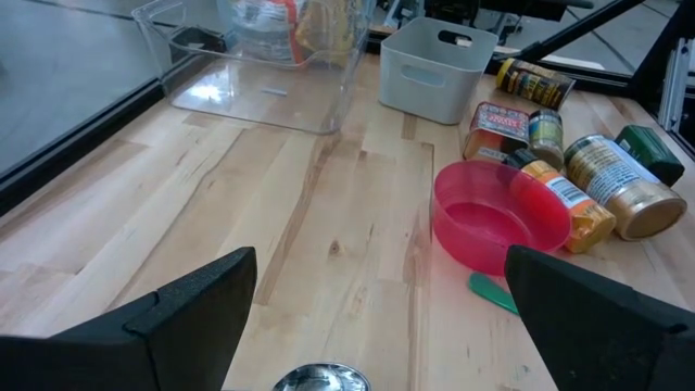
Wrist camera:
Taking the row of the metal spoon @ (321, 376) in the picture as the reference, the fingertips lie above it.
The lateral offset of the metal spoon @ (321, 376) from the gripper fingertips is 2.7 centimetres to the left.
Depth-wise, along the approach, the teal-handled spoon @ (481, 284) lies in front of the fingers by 15.0 centimetres.
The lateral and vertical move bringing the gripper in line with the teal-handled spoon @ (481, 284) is 9.6 centimetres to the right and 10.8 centimetres down.
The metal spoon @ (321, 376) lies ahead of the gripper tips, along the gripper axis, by 6.3 centimetres.
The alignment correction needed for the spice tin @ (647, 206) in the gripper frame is 25.8 centimetres to the right and 5.9 centimetres down.
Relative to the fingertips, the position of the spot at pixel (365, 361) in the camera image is lower.
